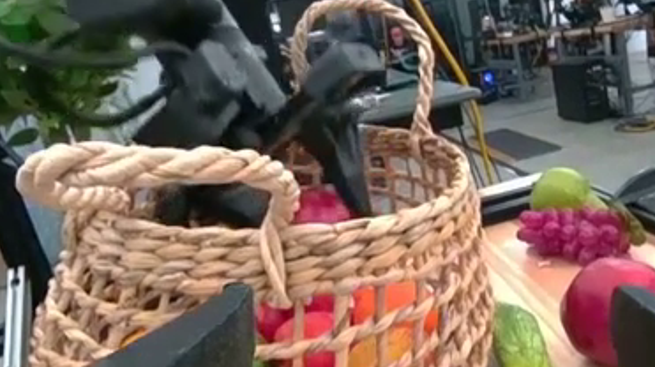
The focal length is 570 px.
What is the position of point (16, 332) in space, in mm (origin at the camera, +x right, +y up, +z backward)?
(-356, -173, -691)

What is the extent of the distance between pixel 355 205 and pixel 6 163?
1.668ft

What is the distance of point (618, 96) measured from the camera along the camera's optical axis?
473.3 cm

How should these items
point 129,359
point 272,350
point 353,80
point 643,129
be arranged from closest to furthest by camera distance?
point 129,359, point 272,350, point 353,80, point 643,129

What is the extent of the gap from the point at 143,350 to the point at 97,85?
582 mm

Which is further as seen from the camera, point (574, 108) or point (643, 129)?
point (574, 108)

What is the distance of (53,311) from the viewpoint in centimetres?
31.5

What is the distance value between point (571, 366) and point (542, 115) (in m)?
5.54

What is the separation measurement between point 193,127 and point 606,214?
45.5cm

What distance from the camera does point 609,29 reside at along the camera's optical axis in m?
4.64

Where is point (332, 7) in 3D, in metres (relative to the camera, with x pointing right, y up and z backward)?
(0.005, 0.129, -0.428)

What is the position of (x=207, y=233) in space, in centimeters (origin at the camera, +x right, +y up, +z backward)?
(-5.3, -2.3, -26.4)

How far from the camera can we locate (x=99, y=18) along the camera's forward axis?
1.001ft

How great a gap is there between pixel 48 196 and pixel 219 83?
0.519ft

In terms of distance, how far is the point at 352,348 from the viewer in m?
0.26

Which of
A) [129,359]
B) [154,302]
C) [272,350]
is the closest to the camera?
[129,359]

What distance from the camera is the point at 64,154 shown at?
16.2cm

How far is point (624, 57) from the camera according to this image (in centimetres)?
470.3

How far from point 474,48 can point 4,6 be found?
17.427 feet

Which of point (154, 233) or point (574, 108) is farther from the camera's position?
point (574, 108)

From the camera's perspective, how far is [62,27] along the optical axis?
558 mm

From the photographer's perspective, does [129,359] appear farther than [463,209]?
No

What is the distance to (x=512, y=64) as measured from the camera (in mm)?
5535
